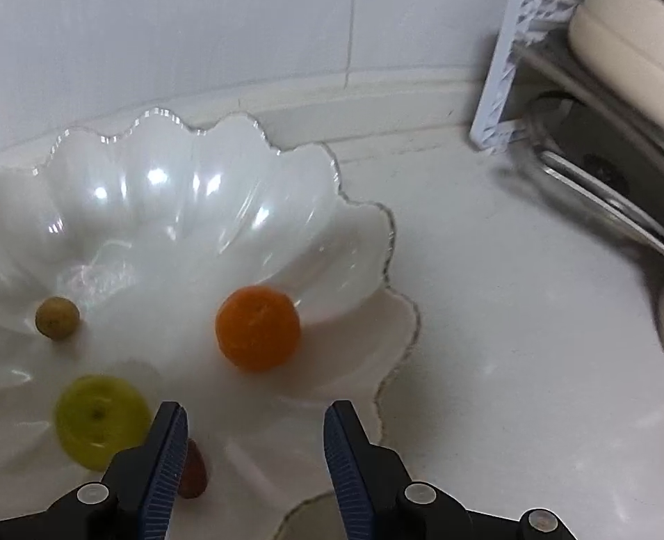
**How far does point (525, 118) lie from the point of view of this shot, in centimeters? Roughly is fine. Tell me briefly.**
Measured from the camera, point (525, 118) is 36 cm away.

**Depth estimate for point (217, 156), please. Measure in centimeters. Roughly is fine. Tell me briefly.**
The distance from the camera to point (217, 156) is 27 cm.

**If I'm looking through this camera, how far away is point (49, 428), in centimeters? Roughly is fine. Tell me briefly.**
Along the camera's viewing axis, point (49, 428) is 19 cm out.

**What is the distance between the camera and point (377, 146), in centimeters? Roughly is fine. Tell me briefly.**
From the viewpoint of this photo, point (377, 146) is 38 cm away.

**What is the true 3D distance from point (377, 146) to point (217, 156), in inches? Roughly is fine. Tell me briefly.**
The actual distance between point (377, 146) and point (217, 156) is close to 6 in.

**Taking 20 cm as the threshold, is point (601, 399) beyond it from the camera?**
yes

